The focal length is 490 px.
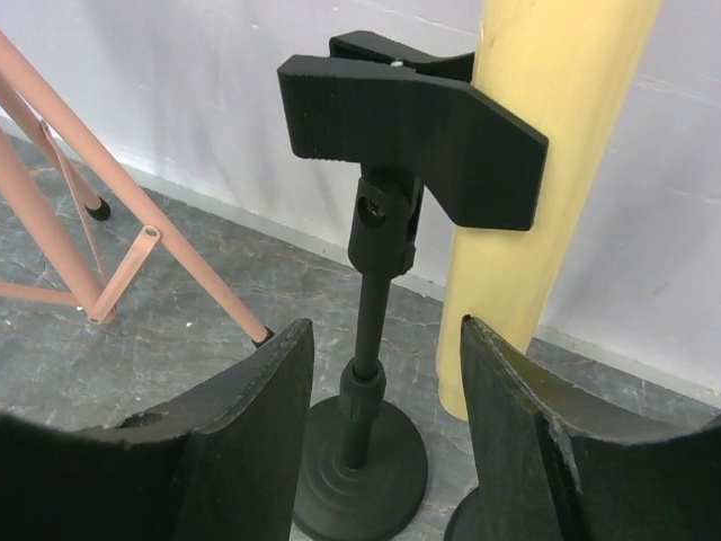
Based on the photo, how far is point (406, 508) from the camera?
0.335m

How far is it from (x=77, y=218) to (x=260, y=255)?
0.194 metres

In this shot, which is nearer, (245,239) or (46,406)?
(46,406)

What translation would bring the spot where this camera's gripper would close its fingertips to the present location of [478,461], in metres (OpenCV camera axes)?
(0.021, 0.030, -0.030)

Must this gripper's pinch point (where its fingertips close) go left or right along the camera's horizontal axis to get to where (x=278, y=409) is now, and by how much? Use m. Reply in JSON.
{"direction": "left", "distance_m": 0.025}

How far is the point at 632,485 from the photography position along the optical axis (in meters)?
0.049

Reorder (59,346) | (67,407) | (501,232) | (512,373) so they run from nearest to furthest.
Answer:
(512,373), (501,232), (67,407), (59,346)

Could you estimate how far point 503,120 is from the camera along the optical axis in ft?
0.378

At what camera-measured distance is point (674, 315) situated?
392mm

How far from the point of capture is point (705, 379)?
0.413m

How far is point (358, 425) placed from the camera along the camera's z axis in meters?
0.294

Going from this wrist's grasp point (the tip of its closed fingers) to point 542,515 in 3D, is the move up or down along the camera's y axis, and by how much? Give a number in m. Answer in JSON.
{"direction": "down", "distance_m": 0.019}

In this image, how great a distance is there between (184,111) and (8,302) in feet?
0.764

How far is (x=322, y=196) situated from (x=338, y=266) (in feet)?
0.232

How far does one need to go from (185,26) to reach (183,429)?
43.1 cm

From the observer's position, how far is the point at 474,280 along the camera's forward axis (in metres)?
0.152

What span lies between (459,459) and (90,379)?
29.8 cm

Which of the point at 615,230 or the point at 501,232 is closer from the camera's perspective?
the point at 501,232

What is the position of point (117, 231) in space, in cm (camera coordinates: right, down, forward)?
(-24.1, -3.9, 50.2)

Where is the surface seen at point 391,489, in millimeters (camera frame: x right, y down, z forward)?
(22, 153, 338)

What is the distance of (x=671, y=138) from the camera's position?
0.301m

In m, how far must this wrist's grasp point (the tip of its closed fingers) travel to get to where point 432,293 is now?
0.329

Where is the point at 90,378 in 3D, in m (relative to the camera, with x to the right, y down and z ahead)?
(-0.214, 0.086, 0.401)

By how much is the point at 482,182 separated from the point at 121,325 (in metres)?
0.395

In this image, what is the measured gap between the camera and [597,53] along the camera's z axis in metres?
0.103

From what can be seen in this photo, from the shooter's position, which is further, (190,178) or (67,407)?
(190,178)

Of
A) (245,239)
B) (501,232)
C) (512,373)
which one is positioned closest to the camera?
(512,373)
